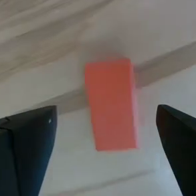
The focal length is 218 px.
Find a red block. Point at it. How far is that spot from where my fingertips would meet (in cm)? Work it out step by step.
Where the fingertips would meet: at (107, 115), depth ≈ 11.0 cm
Red block: at (111, 104), depth ≈ 14.0 cm
Ahead = object depth − fingertip depth = 14.0 − 11.0 = 3.0 cm
Right of the fingertips ≈ 0.5 cm
Down from the fingertips ≈ -0.2 cm
Total distance = √(ahead² + right² + down²) = √(3.0² + 0.5² + (-0.2)²) = 3.0 cm
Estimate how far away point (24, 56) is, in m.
0.148
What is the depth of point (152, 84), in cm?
14.8
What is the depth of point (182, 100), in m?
0.150
